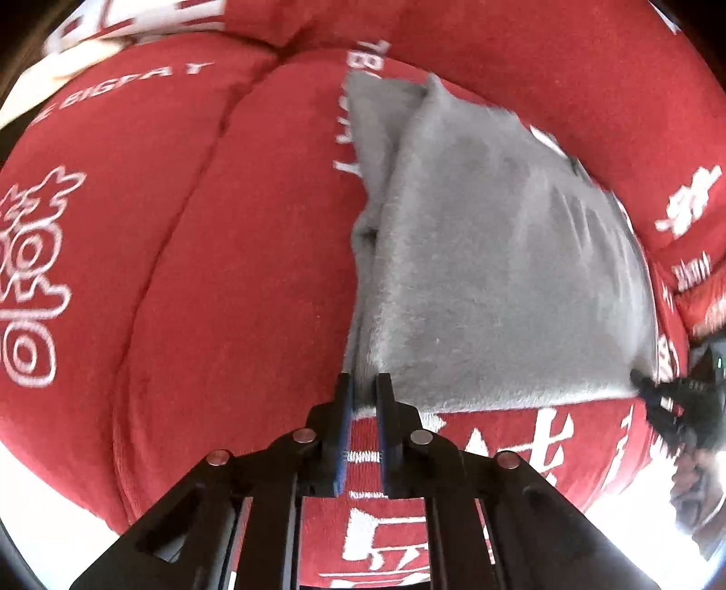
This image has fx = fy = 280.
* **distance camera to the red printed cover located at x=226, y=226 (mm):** 157
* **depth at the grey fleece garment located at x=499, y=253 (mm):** 179
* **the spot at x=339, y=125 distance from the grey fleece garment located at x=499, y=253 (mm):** 159
